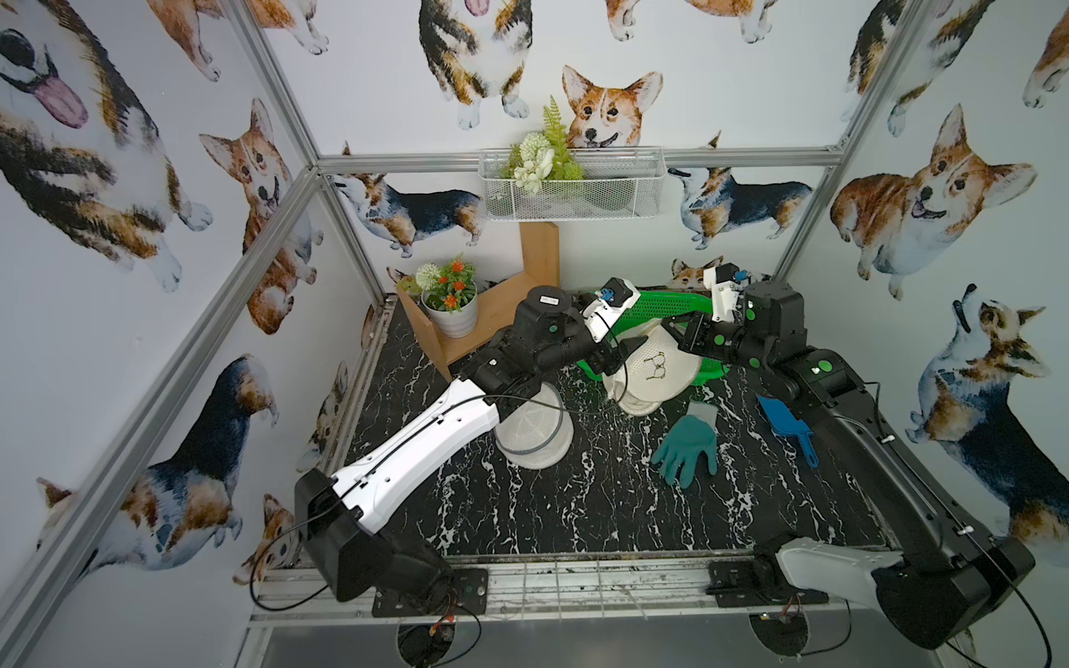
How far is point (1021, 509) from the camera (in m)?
0.613
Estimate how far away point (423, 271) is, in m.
0.958
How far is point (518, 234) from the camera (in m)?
1.112
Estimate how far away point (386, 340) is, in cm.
113.8
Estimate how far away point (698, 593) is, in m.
0.762
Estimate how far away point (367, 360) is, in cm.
112.8
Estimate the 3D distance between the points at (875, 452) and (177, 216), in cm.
95.0
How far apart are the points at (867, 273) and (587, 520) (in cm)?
81.0
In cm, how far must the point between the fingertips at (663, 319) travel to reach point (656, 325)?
2.0
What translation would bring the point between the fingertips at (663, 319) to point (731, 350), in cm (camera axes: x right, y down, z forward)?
7.0, 4.8, -11.9
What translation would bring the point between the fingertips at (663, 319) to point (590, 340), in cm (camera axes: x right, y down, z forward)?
-13.4, 3.3, -12.0
